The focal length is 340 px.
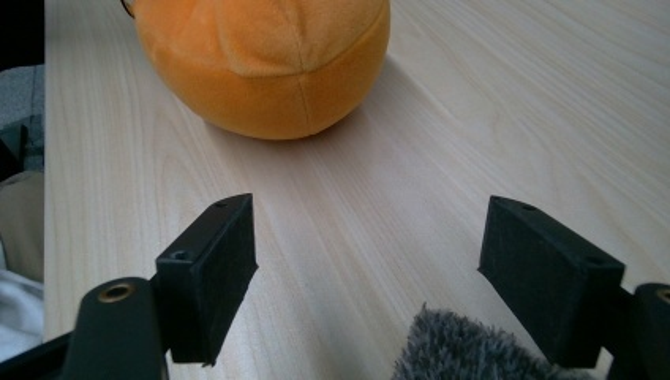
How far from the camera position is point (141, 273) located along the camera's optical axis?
6.21 inches

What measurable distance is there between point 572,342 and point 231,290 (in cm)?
7.3

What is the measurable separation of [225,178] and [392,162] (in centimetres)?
9.2

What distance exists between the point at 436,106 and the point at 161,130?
0.17 m

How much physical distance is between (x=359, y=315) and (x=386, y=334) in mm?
13

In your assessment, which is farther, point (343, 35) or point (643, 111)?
point (643, 111)

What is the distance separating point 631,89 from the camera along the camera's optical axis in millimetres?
207

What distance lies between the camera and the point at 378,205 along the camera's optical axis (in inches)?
6.76

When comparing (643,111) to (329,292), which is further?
(643,111)

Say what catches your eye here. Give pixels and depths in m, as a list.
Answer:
- grey fuzzy cloth (465,349): 0.110 m
- plush toy (269,60): 0.134 m

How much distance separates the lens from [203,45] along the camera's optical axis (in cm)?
13.8

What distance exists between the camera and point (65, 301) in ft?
0.50

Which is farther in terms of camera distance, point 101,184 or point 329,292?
point 101,184

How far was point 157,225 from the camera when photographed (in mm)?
173

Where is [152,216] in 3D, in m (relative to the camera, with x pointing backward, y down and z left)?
(-0.176, 0.013, 0.094)

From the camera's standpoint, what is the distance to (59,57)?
0.27 metres

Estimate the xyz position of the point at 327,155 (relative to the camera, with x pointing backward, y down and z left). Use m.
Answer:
(-0.192, -0.019, 0.004)

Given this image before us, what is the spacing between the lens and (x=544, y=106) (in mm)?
203
